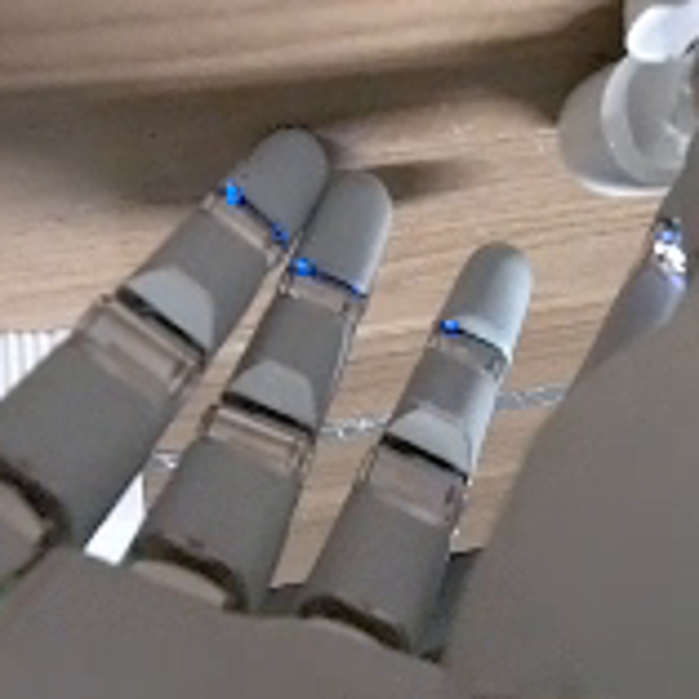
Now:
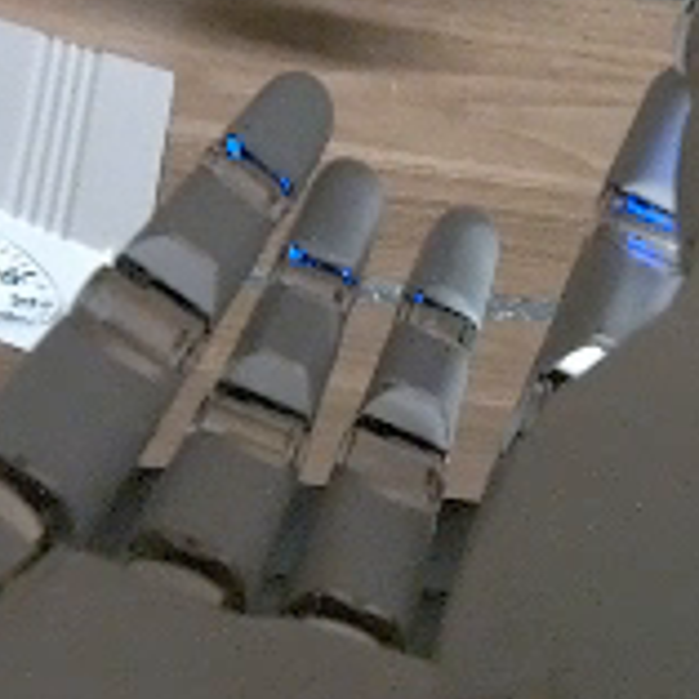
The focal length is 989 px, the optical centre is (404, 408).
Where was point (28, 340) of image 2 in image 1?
hidden
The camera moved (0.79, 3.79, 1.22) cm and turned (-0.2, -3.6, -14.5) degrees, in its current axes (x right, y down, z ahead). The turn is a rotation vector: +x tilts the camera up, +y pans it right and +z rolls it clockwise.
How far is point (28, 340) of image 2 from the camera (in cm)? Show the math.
Same point in image 1: hidden, so can't triangulate
Estimated depth ≈ 26.7 cm
